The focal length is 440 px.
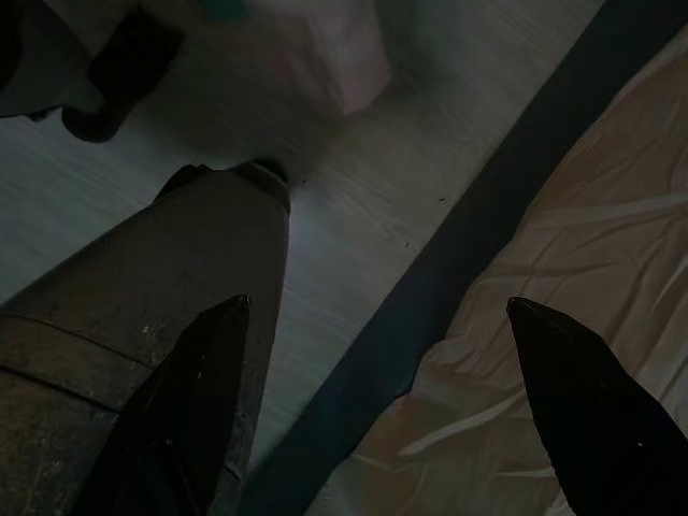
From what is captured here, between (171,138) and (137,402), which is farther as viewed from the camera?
(171,138)

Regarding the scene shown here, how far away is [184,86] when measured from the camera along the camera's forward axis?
1.941ft

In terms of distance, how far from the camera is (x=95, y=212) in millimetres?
613

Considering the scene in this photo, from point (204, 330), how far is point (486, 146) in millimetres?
622

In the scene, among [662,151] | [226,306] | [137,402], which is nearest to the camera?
[137,402]

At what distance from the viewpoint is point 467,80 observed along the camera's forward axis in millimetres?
622

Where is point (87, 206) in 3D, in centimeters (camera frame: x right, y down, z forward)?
(-36.1, -6.4, 61.0)

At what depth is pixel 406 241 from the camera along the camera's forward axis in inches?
26.19

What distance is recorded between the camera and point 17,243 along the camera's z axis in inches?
23.85

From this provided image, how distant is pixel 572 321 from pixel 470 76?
1.984 feet

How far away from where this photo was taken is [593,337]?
0.091 metres

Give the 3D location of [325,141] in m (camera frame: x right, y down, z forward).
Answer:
(-0.026, -0.160, 0.626)

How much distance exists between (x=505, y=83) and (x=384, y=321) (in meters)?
0.389

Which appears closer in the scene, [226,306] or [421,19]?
[226,306]

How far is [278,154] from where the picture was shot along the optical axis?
621mm

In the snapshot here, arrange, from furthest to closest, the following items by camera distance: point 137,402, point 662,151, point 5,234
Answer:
point 5,234 → point 662,151 → point 137,402

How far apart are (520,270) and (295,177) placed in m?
0.343

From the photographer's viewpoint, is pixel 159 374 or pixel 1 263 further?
pixel 1 263

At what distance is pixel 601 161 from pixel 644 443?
0.366 metres

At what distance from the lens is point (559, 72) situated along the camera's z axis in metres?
0.596

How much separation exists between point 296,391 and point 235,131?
407 millimetres

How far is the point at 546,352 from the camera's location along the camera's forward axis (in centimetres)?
9.6

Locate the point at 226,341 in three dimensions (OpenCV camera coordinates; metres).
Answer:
(-0.026, 0.019, 0.095)
